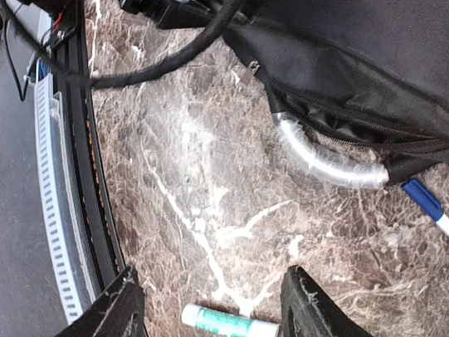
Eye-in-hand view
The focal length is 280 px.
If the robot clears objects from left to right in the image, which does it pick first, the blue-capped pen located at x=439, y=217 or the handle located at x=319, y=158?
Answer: the handle
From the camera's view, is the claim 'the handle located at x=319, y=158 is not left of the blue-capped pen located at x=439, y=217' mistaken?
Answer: yes
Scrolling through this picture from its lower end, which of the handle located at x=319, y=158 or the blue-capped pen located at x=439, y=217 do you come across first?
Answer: the blue-capped pen
